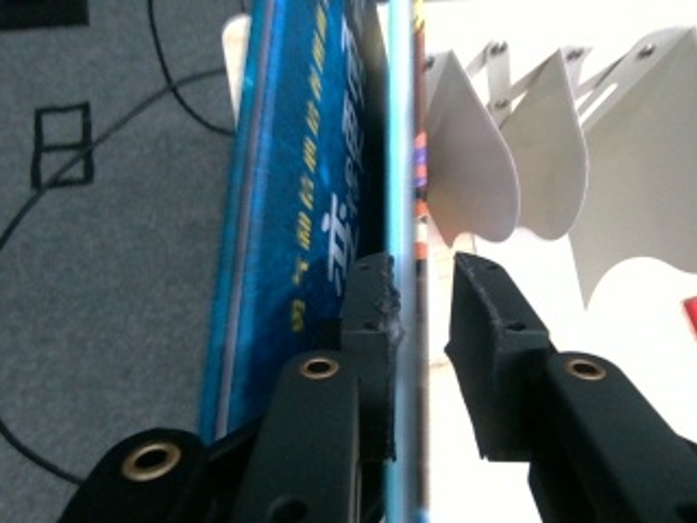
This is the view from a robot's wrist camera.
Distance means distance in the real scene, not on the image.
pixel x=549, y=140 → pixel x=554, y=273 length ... 0.144 meters.
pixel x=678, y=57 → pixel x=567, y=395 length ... 0.295 meters.
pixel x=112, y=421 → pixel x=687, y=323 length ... 0.949 meters.
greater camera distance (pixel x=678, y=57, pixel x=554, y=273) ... Pixel x=554, y=273.
